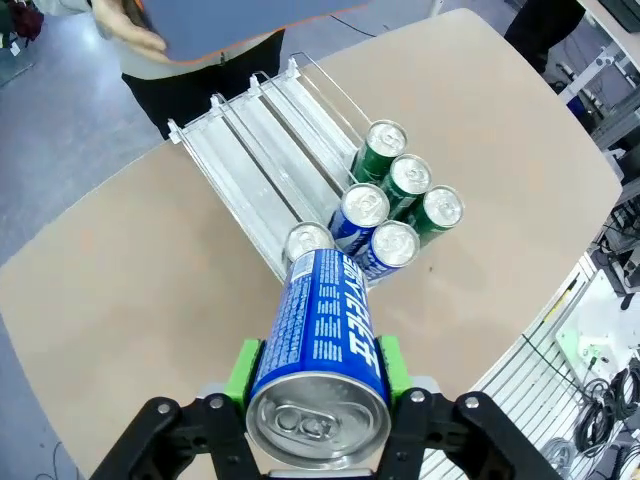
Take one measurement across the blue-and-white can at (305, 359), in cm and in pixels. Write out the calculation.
Real span ~ 4.2 cm
Opposite edges: (261, 359), (379, 359)
Span in the image = 379 - 261 = 118 px
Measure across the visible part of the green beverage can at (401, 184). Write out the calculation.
Real span ~ 4.2 cm
Opposite edges: (389, 172), (416, 198)
Span in the image = sqrt((416 - 389)**2 + (198 - 172)**2) = 37 px
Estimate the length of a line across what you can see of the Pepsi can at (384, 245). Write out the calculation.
Real span ~ 4.8 cm
Opposite edges: (375, 230), (399, 268)
Span in the image = sqrt((399 - 375)**2 + (268 - 230)**2) = 45 px
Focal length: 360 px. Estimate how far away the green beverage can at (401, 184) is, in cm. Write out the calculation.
Depth = focal length * real span / span in the image = 360 * 4.2 / 37 = 40.9 cm
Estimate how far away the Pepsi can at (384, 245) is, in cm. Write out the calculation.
Depth = focal length * real span / span in the image = 360 * 4.8 / 45 = 38.4 cm
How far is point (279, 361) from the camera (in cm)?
11.5
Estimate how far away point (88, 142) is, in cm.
142.8
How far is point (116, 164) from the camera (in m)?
1.417
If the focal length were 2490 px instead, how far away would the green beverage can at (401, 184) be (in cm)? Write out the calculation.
Depth = focal length * real span / span in the image = 2490 * 4.2 / 37 = 282.6 cm
